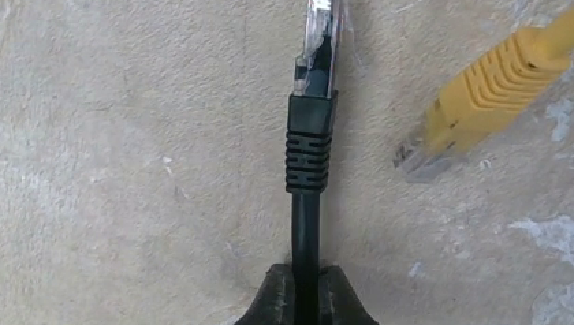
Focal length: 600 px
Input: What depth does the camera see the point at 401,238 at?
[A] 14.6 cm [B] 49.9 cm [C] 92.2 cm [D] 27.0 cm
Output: A
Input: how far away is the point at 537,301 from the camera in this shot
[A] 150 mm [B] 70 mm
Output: A
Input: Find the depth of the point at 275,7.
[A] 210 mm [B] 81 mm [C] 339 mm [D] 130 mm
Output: D
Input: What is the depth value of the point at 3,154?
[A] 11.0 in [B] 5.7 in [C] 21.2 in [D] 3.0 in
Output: B
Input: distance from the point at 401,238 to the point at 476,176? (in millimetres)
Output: 24 mm.
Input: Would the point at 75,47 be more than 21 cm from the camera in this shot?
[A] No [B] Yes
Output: A
